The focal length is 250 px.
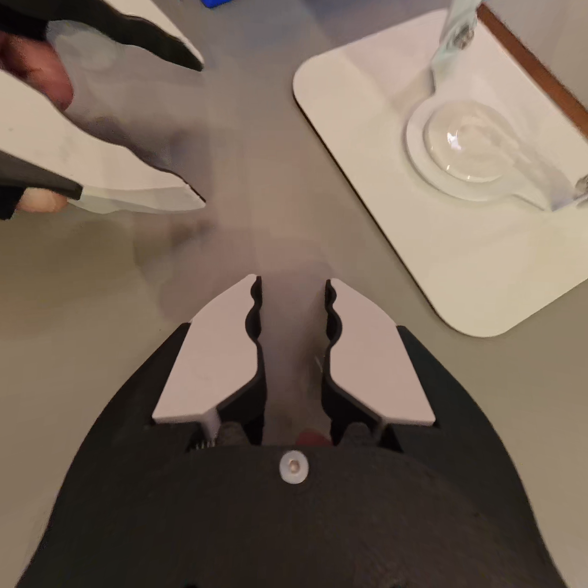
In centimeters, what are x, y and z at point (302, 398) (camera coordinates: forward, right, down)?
(13.6, 0.5, 5.7)

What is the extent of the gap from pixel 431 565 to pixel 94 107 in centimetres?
26.3

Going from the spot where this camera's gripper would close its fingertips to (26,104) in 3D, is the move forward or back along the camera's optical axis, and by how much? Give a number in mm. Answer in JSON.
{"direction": "back", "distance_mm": 58}

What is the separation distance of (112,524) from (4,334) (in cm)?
15.7

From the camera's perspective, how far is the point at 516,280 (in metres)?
0.153

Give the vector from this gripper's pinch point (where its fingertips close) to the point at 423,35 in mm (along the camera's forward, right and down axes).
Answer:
(46, 100, -192)

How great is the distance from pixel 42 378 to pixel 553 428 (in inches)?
11.06

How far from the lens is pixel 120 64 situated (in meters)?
0.175

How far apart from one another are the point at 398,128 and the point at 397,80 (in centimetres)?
4.2

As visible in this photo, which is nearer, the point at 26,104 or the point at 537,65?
the point at 26,104

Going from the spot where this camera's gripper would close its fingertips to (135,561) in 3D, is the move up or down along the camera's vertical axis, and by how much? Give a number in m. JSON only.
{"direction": "down", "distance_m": 0.050}

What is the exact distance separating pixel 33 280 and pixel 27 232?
0.031m

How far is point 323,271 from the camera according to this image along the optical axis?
0.498 feet

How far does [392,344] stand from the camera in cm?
8.5

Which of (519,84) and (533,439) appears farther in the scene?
(519,84)

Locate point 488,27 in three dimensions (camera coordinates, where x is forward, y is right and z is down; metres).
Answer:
(0.203, 0.160, -0.220)

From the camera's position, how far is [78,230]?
0.149 m

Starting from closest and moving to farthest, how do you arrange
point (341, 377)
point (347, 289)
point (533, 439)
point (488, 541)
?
point (488, 541) < point (341, 377) < point (347, 289) < point (533, 439)

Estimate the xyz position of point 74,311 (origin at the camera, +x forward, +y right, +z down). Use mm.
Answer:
(139, -124, 10)

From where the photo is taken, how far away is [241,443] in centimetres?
5.7

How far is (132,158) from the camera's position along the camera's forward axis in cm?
11.0

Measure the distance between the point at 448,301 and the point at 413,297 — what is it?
0.066ft

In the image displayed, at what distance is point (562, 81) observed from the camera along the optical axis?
194 millimetres

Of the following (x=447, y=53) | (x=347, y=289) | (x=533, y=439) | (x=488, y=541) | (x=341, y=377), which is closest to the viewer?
(x=488, y=541)

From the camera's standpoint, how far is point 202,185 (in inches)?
6.28

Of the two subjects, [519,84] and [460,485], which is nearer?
[460,485]

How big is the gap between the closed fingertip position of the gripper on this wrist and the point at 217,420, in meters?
0.092
